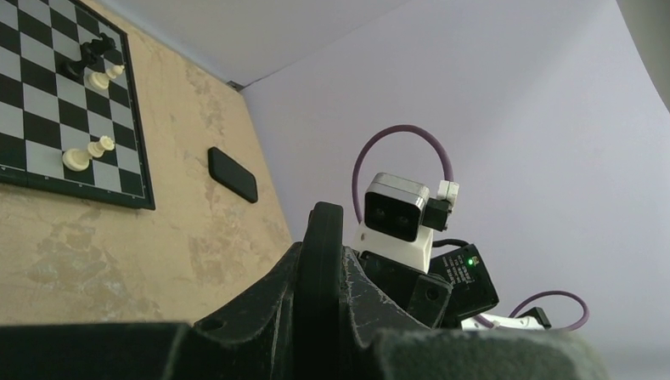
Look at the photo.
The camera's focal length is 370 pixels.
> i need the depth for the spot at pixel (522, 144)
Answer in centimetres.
82.9 centimetres
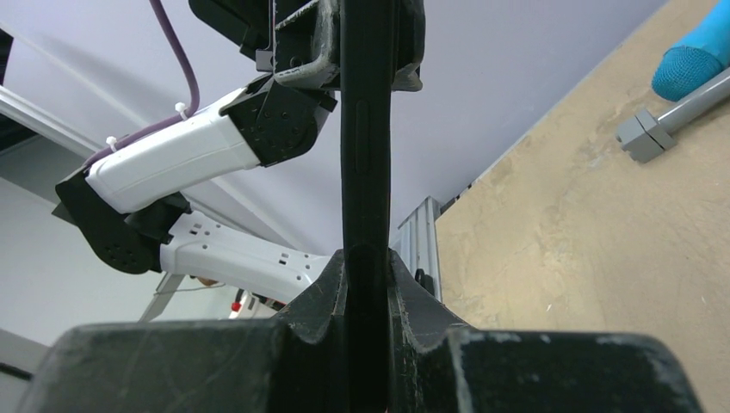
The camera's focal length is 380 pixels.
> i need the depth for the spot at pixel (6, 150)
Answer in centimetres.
275.0 centimetres
